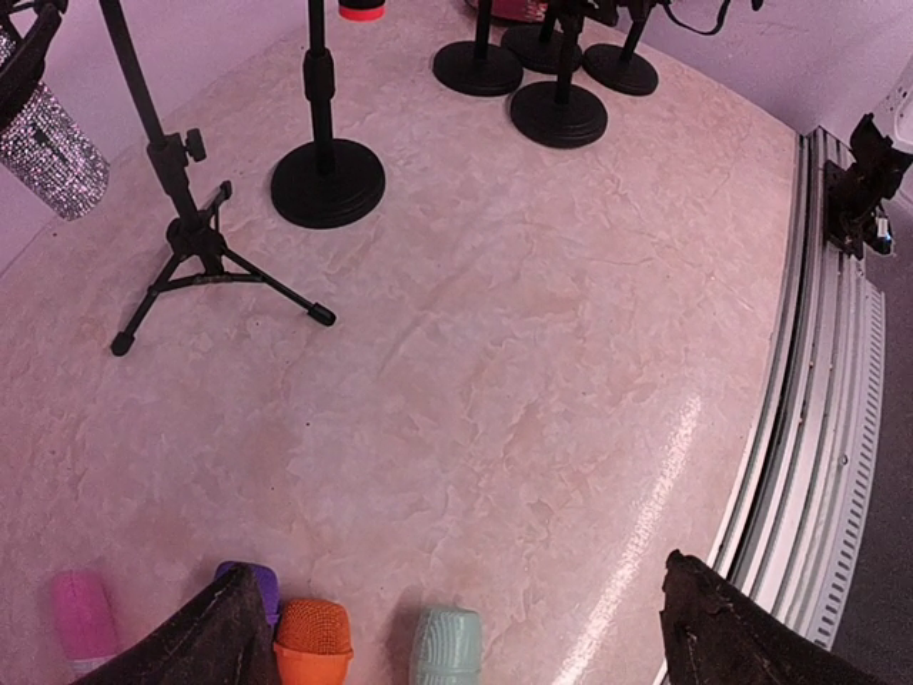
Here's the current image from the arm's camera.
### Could the gripper sweep through the whole left half of the photo and hit the part of the tripod stand at (194, 236)?
(A) yes
(B) no
(A) yes

### Taking x to grow rightward, would the offset dx = x_centre - x_object for the silver glitter microphone be negative or positive?
(A) positive
(B) negative
(A) positive

### Suppose two grippers wait at opposite side edges of the image. Which one, right or left, has the shorter reach to the tripod stand at (194, 236)?
(A) left
(B) right
(A) left

